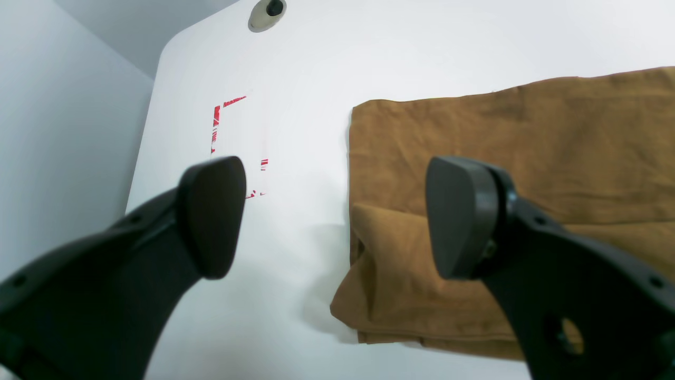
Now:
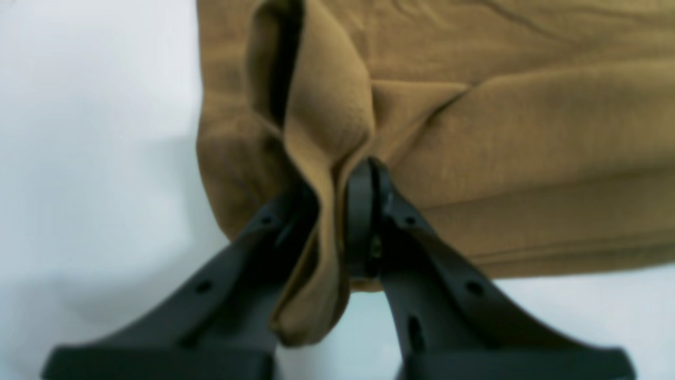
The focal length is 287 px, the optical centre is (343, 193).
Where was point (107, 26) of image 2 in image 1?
[322, 261]
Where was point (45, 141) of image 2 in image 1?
[275, 326]
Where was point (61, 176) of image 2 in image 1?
[284, 353]
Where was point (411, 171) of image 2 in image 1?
out of view
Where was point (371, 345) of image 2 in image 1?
out of view
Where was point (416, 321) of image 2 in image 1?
on the gripper
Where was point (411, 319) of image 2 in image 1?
on the gripper
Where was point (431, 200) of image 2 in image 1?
out of view
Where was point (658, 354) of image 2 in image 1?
out of view
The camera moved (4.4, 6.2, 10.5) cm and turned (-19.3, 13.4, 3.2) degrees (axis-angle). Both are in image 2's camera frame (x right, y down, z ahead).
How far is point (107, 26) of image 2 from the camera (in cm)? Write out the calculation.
Match in image 1: (322, 261)
Lens distortion: small
Corrected for the turn = (322, 261) rotated by (19.3, -13.4, -3.2) degrees = (254, 166)
Shift in x = 254 - 107 = 147 px
Pixels from centre = 254 - 343 = -89 px
Depth = (focal length * move right - pixels from centre * move ahead) / shift = (287 * 4.4 - (-89) * 10.5) / 147 = (1262.8 - (-934.5)) / 147 = 2197.3 / 147 = 14.9 cm
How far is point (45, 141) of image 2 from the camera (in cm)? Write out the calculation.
Match in image 1: (275, 326)
Lens distortion: small
Corrected for the turn = (275, 326) rotated by (19.3, -13.4, -3.2) degrees = (214, 232)
Shift in x = 214 - 45 = 169 px
Pixels from centre = 214 - 343 = -129 px
Depth = (focal length * move right - pixels from centre * move ahead) / shift = (287 * 4.4 - (-129) * 10.5) / 169 = (1262.8 - (-1354.5)) / 169 = 2617.3 / 169 = 15.5 cm
